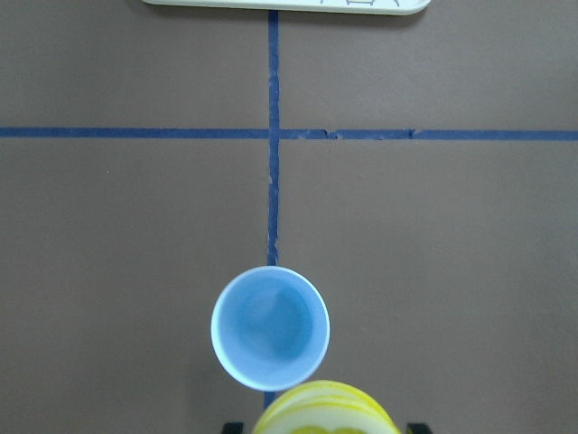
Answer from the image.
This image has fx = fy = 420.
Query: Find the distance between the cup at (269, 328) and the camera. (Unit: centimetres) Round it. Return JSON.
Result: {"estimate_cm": 33}
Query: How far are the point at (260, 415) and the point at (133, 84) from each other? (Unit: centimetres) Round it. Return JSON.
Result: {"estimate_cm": 32}
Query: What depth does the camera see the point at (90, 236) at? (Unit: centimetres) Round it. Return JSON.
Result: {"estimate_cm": 37}
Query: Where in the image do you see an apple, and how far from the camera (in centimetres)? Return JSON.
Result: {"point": null, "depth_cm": null}
